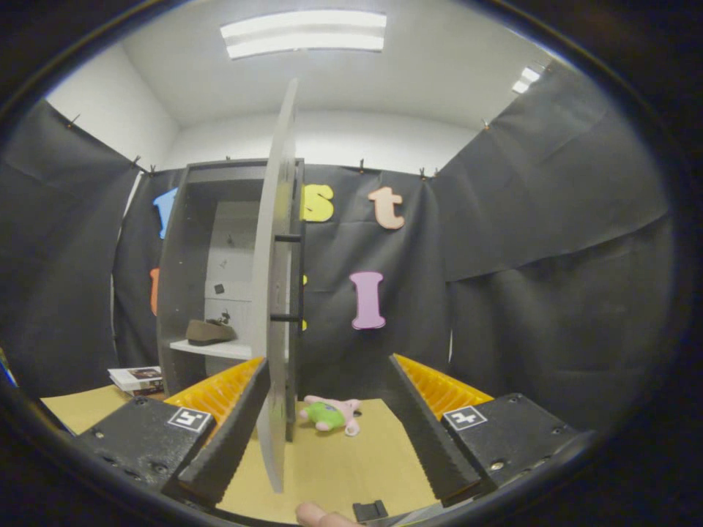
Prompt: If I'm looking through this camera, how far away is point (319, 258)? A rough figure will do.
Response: The camera sees point (319, 258) at a depth of 109 cm.

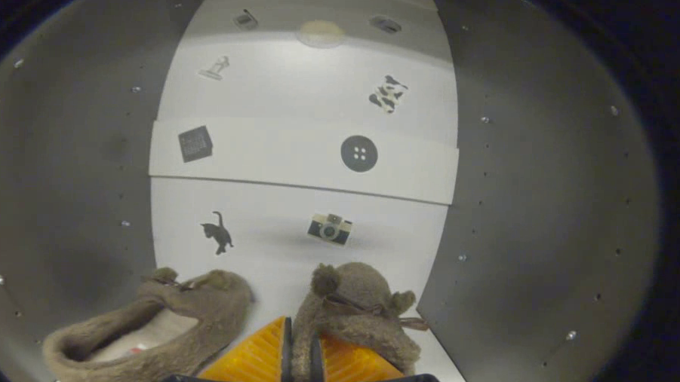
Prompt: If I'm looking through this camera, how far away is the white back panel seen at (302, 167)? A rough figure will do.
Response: The camera sees the white back panel seen at (302, 167) at a depth of 22 cm.

